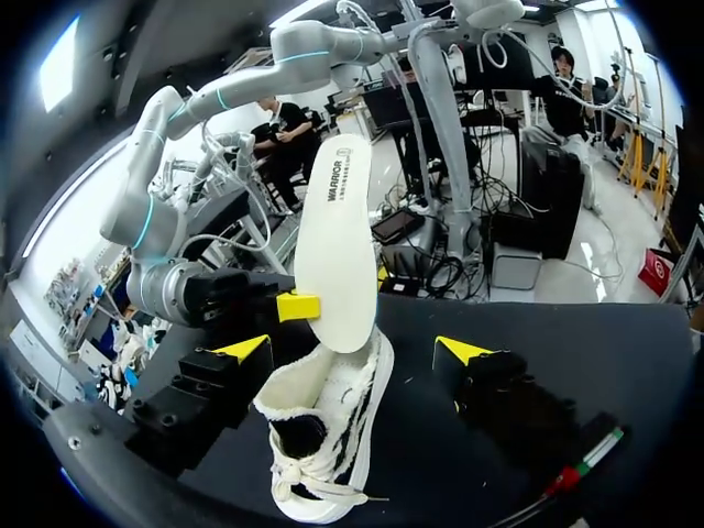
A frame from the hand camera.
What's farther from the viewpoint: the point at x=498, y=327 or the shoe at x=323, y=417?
The point at x=498, y=327.

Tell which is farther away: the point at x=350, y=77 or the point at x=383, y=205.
The point at x=350, y=77.

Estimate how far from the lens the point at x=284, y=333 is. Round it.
0.35 m.

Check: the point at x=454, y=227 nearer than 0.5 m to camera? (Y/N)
N.

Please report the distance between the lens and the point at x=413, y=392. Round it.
0.23 m.

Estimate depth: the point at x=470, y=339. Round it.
0.25 m.

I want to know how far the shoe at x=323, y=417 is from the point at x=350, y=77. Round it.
7.20 m.

